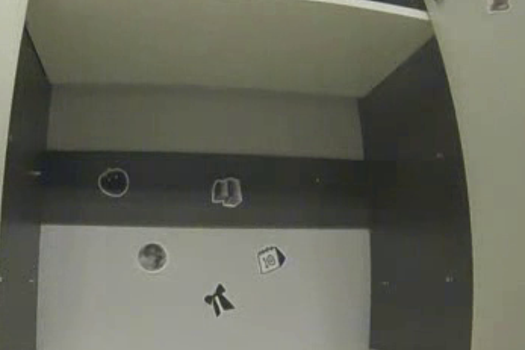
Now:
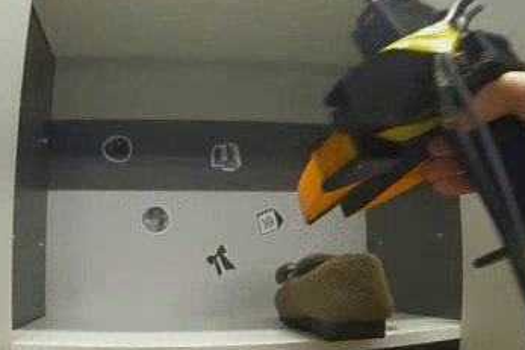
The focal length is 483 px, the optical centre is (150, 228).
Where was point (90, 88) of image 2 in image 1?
[87, 118]
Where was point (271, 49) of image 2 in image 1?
[276, 77]
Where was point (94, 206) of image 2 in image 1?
[88, 242]
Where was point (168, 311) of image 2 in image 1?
[163, 349]
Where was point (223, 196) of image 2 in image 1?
[223, 233]
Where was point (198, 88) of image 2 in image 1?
[200, 118]
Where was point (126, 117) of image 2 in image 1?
[123, 147]
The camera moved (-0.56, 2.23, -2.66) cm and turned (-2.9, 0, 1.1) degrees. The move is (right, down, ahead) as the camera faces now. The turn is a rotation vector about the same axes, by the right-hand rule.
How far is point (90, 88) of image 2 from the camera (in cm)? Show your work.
Same point in image 1: (87, 118)
Lens distortion: too large to triangulate
Estimated depth ≈ 71.2 cm
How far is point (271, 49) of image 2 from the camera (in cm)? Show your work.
Same point in image 1: (276, 77)
Lens distortion: too large to triangulate
Estimated depth ≈ 67.8 cm
